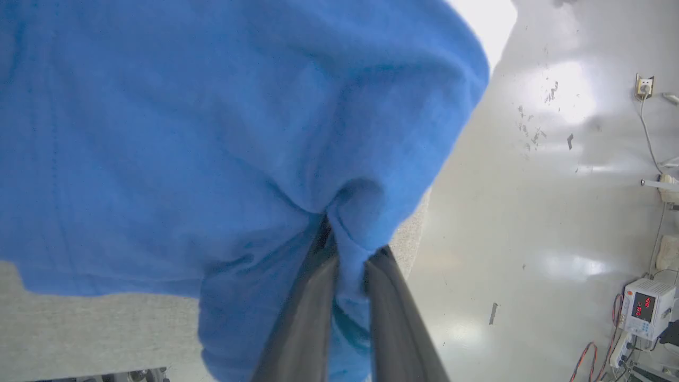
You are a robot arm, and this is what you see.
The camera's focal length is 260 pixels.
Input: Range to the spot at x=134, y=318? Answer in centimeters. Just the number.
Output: 11.5
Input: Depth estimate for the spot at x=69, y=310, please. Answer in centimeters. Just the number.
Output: 10.4
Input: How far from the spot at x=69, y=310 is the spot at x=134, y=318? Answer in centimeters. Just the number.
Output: 2.5
